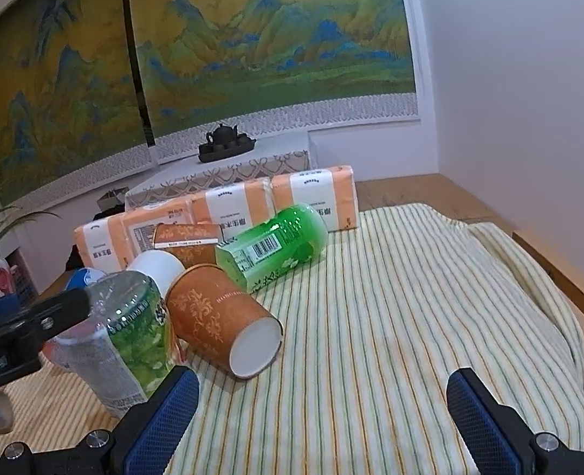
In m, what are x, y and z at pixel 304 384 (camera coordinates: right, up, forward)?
(0.008, -0.106, 0.227)

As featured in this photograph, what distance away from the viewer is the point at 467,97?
1.255 m

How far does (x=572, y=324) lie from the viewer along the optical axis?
22.2 centimetres

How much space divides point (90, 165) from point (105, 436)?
215.8 centimetres

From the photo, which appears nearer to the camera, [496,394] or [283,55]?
[496,394]

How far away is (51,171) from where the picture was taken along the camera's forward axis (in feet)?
5.885

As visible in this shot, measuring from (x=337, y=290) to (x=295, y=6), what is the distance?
1.706 m

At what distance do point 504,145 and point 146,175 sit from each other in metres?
1.815

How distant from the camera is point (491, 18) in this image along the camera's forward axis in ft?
2.877

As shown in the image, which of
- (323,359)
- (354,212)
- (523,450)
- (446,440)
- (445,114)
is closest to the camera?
(523,450)

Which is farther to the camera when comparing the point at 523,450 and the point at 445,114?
the point at 445,114

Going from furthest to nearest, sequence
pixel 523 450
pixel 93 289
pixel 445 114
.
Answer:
pixel 445 114 > pixel 93 289 > pixel 523 450

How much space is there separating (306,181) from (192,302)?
24.7 centimetres

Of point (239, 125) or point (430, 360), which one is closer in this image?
point (430, 360)

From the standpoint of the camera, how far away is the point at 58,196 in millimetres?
1849

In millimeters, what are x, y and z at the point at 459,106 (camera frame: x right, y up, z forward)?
(764, 641, 1352)

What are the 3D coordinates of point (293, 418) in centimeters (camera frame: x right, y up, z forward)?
(-0.1, -12.0, 20.0)

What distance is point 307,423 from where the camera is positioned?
194 millimetres

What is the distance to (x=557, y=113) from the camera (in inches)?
27.55

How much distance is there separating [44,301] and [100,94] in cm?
201.2

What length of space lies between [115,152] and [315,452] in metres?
2.025

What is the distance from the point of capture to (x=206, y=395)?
232mm

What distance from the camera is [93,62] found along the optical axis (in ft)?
5.046
